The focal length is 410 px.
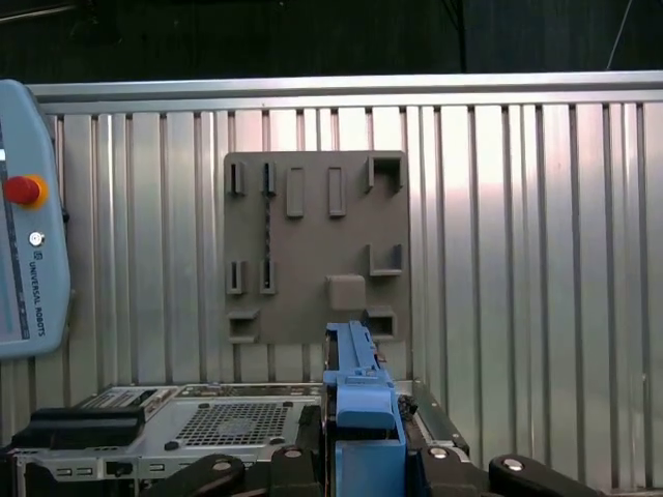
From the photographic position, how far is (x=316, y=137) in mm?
471

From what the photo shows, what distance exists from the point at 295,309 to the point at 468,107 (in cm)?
30.9

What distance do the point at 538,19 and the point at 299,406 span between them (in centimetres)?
147.3

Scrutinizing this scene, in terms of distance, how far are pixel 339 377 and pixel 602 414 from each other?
1.540 feet

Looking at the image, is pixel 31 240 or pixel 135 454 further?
pixel 31 240

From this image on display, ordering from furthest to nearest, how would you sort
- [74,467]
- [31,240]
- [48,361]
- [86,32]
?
[86,32]
[48,361]
[31,240]
[74,467]

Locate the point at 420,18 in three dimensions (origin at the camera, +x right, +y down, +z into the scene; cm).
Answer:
(28.0, -74.4, 128.6)

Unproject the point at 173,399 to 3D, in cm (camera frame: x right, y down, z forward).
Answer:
(-16.0, 14.8, 41.2)

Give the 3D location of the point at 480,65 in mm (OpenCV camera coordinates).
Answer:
(477, -602, 1305)

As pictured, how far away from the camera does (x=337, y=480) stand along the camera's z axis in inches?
4.59

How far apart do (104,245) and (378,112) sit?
1.154 feet

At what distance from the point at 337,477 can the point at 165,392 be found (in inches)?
14.39

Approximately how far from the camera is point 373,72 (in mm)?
1282

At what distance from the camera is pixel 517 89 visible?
0.476 meters

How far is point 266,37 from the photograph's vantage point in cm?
127.6

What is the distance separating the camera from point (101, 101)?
470 mm

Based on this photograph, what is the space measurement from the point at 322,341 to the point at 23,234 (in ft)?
1.114

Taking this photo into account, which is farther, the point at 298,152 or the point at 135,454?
the point at 298,152

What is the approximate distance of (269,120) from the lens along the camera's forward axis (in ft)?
1.538

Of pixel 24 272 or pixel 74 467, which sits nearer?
pixel 74 467

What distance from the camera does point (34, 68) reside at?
1.276 m

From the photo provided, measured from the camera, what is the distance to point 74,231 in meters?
0.468

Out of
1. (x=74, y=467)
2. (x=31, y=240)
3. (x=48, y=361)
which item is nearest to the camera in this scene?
(x=74, y=467)
